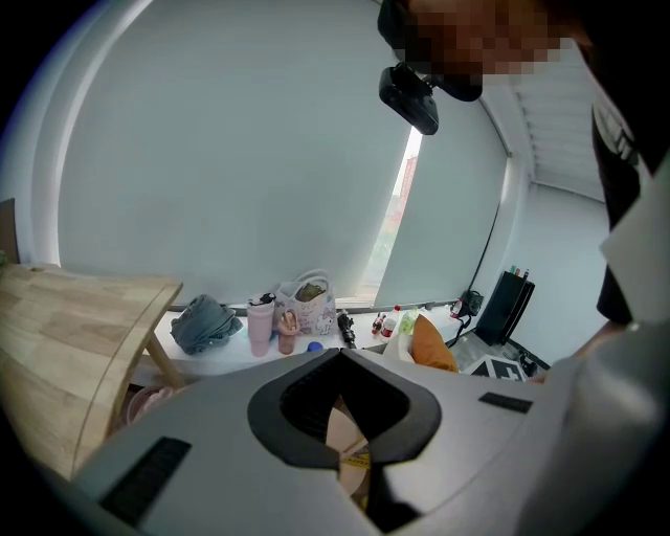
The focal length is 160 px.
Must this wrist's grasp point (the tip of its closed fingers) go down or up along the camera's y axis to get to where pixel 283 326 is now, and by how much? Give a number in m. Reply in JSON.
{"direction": "down", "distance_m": 0.163}

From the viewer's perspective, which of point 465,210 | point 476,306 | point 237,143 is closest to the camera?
point 237,143

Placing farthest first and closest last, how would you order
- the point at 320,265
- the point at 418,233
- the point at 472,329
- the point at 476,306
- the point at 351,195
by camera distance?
the point at 472,329
the point at 476,306
the point at 418,233
the point at 320,265
the point at 351,195

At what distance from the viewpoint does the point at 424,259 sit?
1.04 meters

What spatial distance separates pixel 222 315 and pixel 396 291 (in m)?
1.00

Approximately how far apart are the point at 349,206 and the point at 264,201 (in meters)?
0.38

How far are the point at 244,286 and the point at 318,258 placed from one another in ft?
1.24

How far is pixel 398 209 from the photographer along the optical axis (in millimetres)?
826

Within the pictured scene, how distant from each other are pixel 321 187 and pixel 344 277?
0.50m

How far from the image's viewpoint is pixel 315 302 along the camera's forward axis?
2.218 feet

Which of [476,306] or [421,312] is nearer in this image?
[421,312]

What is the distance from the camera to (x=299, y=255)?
72.1 cm

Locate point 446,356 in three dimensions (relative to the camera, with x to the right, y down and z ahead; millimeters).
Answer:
(392, 315, 468)

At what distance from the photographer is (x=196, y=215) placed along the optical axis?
464mm

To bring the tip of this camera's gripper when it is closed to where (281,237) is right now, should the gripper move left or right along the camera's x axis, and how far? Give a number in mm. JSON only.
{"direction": "left", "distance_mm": 259}

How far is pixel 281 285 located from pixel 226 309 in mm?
274

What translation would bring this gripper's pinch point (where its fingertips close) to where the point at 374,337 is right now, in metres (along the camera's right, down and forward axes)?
(0.195, 0.335, 0.749)

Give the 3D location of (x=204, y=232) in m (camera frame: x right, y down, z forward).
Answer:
(-0.531, -0.149, 0.503)

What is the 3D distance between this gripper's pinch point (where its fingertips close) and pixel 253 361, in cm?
63.3

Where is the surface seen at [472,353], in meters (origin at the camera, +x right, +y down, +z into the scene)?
(1.616, 1.004, 1.433)

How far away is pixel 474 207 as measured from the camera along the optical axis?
1.14 meters

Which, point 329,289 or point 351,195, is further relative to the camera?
point 329,289

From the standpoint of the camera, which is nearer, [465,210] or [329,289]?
[329,289]

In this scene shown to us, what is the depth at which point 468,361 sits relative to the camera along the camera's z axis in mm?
1287

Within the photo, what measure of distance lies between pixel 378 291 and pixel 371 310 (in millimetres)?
201

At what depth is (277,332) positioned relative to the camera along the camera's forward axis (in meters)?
0.66

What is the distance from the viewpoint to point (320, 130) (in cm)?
52.7
